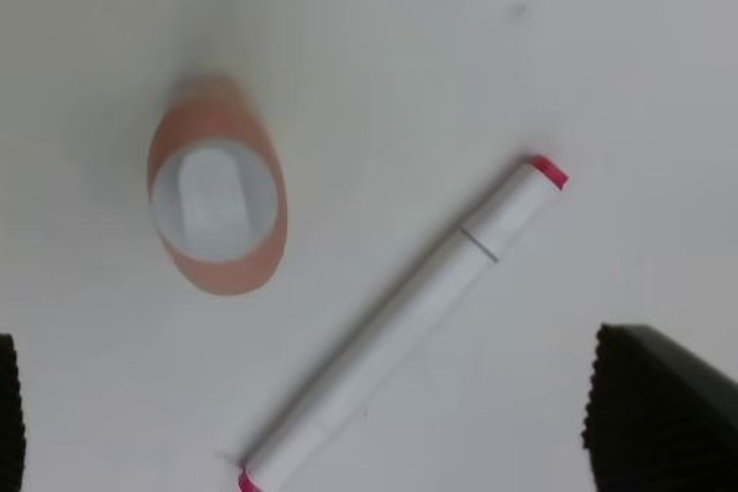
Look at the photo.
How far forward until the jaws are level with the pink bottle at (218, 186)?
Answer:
About 54 mm.
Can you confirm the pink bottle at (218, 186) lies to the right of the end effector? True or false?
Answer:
False.
